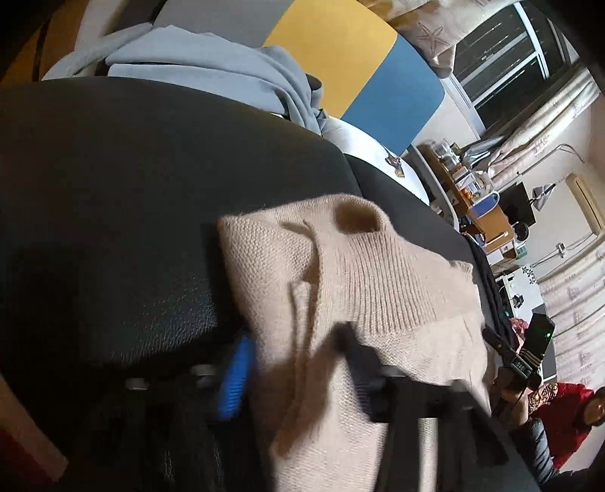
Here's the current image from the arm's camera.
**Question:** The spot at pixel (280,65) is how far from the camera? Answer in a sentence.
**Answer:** Its depth is about 0.46 m.

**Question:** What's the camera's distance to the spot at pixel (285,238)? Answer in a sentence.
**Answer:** It's roughly 0.15 m from the lens.

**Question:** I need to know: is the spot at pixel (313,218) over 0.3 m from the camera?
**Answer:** nope

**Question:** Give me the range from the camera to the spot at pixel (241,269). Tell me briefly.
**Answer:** 0.13 m or so.

